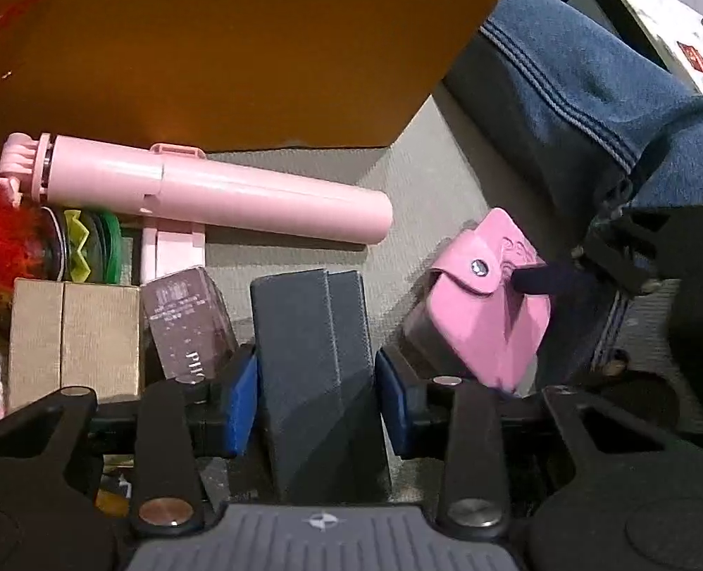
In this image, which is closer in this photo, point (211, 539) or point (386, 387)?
point (211, 539)

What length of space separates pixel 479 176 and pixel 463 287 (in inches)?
4.67

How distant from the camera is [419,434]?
105 millimetres

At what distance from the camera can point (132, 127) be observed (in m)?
0.20

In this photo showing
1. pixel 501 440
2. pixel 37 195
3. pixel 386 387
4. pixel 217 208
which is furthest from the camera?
pixel 217 208

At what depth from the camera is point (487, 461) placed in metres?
0.08

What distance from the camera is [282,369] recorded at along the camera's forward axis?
136mm

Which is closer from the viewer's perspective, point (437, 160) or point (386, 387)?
point (386, 387)

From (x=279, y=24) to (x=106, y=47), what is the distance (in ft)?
0.21

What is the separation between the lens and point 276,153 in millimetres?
255

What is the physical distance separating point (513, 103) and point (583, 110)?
0.04m

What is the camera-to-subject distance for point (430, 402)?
0.363 feet

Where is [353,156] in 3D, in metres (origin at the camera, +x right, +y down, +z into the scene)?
(0.001, -0.068, 0.275)

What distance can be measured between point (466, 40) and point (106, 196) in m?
0.17

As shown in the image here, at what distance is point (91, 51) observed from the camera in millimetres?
150

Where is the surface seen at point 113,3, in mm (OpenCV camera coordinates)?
(-73, -87, 134)

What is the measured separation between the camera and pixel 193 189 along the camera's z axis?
19.7 centimetres
